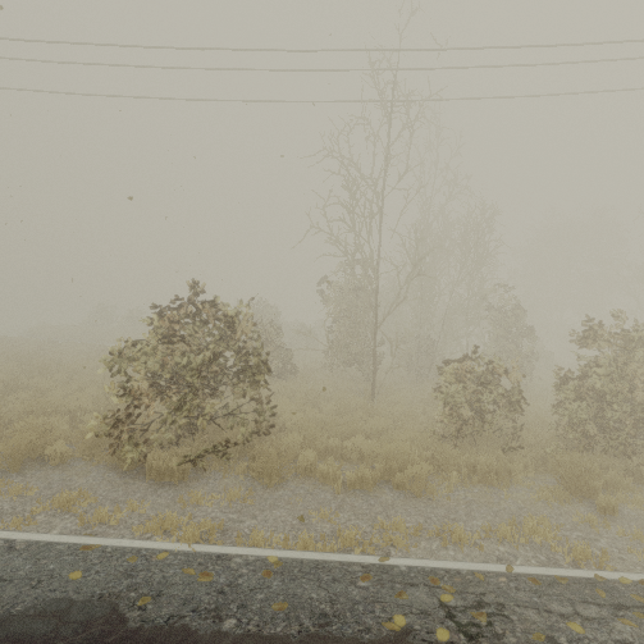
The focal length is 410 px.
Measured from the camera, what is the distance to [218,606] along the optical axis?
158 inches

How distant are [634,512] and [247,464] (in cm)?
677

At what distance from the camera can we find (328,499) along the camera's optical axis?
6.70 metres

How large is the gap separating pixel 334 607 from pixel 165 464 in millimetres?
4256

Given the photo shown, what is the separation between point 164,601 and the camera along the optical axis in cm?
407

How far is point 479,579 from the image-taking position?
177 inches

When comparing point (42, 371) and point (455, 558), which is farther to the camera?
point (42, 371)

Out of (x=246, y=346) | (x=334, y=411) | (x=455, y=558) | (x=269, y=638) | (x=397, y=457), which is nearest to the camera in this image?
(x=269, y=638)

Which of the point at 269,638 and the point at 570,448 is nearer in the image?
the point at 269,638

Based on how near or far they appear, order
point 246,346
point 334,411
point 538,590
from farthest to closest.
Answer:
point 334,411, point 246,346, point 538,590

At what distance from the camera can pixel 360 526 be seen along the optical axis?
5.89 meters

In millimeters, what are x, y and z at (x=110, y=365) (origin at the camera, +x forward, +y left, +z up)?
(7311, 3536, -725)

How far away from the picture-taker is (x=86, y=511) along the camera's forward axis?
6.16 m

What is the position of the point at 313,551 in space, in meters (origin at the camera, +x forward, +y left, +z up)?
(5.05, 0.08, -2.73)

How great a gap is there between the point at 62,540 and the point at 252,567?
7.55ft

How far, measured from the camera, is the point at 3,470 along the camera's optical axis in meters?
7.48

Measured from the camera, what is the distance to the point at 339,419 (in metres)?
10.7

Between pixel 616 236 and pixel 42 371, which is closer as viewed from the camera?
pixel 42 371

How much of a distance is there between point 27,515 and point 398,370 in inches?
669

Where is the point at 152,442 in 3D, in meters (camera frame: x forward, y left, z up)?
(7.85, 3.03, -2.18)

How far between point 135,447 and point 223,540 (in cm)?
315

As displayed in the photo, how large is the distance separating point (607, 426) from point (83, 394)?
1280 cm

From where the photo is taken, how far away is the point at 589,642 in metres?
3.57
